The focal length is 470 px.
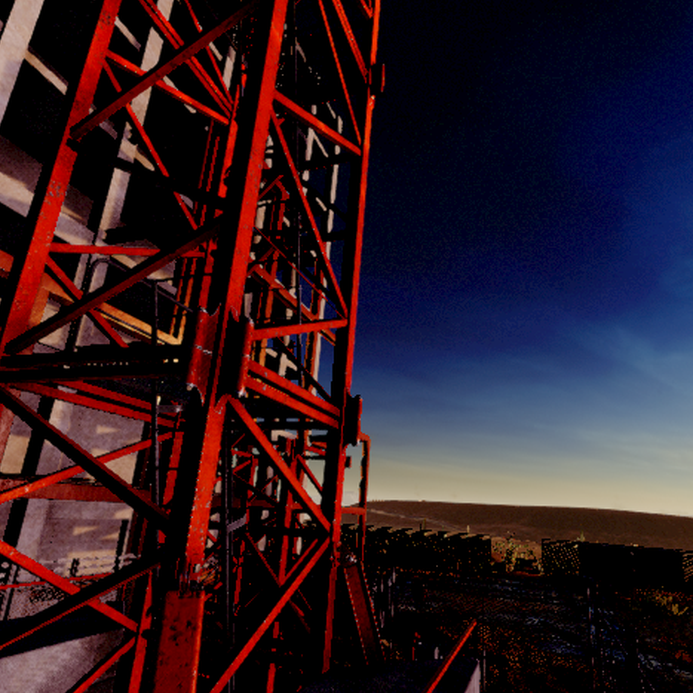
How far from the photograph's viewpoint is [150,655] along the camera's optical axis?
103 inches

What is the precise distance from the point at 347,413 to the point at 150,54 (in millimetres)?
18957

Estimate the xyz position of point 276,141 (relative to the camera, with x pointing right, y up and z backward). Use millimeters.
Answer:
(-644, 1888, -4542)

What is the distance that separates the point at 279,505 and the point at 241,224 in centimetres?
584

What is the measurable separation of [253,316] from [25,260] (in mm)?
27149

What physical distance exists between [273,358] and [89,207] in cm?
1092

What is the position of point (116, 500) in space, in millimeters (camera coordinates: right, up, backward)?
(-5269, -3573, -10965)

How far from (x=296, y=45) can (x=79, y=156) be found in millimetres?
16164

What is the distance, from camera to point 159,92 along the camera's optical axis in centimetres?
2015

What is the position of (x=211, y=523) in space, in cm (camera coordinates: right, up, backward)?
(-160, -211, -561)

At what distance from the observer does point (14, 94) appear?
15.6m

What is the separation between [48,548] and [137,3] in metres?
18.4

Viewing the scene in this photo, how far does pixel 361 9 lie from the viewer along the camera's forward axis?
283 inches

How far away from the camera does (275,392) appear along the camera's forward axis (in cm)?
415

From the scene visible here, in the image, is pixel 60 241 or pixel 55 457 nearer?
pixel 55 457

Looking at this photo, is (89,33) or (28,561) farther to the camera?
(89,33)

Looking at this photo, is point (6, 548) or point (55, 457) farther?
point (55, 457)

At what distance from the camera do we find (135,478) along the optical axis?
16984mm

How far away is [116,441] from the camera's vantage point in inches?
821

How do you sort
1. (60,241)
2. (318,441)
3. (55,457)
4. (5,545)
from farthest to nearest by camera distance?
(318,441) → (60,241) → (55,457) → (5,545)

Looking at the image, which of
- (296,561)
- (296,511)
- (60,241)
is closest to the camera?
(296,561)

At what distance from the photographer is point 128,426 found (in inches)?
846

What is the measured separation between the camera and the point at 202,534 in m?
3.10
